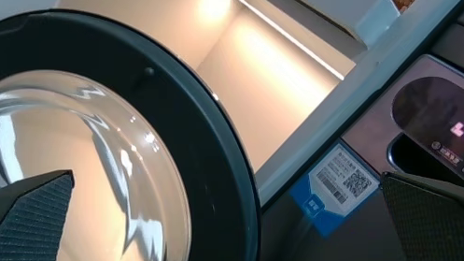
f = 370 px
Tell me how far into the scene the blue sticker seen at (334, 188) sits, measured from the camera. In cm, please.
35.0 centimeters.
Determine whether the blue sticker seen at (334, 188) is narrower than 10 centimeters.
yes
